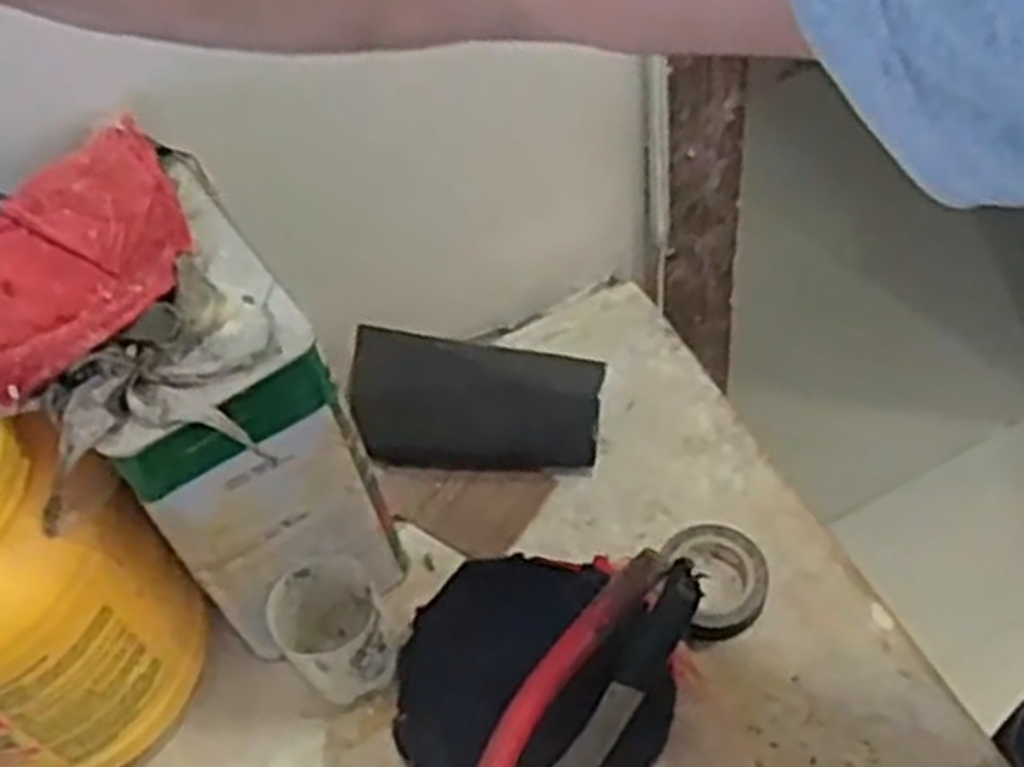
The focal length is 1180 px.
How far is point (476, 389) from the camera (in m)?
0.708
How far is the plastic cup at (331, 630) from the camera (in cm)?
63.3
